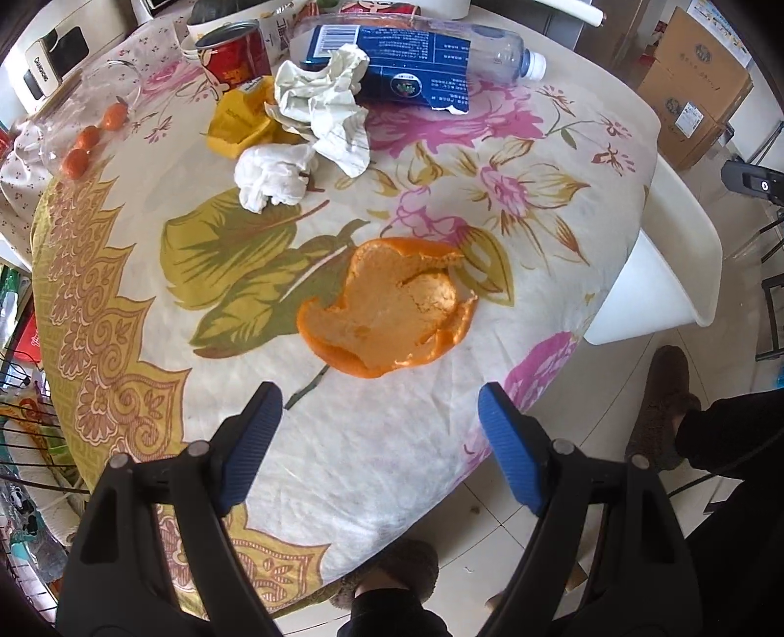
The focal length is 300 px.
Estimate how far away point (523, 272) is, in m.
0.157
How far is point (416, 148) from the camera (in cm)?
18.7
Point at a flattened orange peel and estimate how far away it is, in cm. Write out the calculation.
Position in the image: (387, 306)
Edges: (363, 243), (406, 367)
Size in pixels = sqrt((406 - 363)^2 + (367 - 243)^2) = 131 px
Real size: about 5.8 cm
Distance from the camera = focal length * real size / size in pixels = 300 * 5.8 / 131 = 13.3 cm
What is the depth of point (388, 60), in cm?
16.2
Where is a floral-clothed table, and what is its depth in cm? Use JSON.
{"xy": [147, 304], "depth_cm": 15.8}
